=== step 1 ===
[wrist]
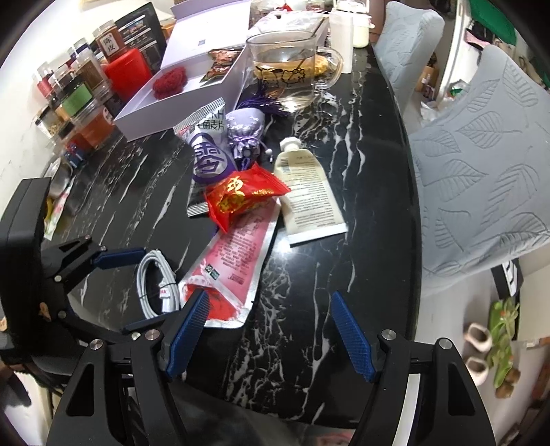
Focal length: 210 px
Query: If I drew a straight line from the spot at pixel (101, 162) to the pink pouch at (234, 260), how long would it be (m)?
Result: approximately 0.383 m
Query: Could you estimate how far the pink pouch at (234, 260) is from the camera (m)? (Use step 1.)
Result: approximately 0.166 m
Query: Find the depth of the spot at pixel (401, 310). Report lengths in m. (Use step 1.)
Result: approximately 0.144 m
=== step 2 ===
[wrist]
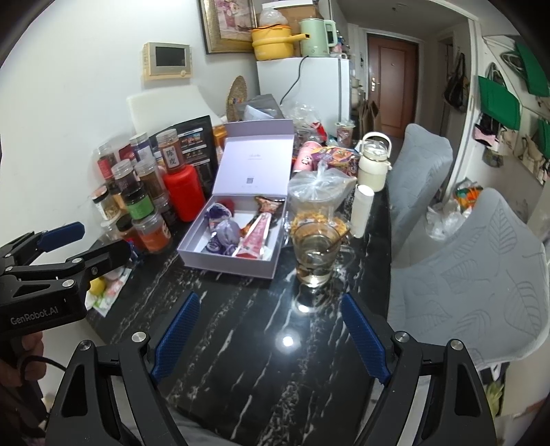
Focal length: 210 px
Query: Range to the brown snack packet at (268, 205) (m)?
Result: approximately 0.546 m
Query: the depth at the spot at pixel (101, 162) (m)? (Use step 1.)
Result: approximately 0.309 m
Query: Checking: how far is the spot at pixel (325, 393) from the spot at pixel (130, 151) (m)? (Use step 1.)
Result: approximately 0.432 m
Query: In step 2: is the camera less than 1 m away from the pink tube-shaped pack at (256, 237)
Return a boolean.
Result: true
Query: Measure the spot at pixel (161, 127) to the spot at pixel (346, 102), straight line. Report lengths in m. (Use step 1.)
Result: approximately 0.298 m
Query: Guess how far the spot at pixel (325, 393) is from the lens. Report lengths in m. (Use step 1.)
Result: approximately 0.126 m
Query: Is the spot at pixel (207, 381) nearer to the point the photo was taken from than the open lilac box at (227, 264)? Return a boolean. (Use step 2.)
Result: true
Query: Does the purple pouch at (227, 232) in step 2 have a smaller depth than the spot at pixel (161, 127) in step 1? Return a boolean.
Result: false
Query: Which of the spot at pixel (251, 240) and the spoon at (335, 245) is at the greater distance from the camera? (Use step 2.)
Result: the spot at pixel (251, 240)
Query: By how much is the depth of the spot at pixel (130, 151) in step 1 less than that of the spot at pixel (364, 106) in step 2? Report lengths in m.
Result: 0.915 m
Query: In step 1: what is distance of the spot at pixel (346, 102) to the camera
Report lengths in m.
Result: approximately 0.256 m
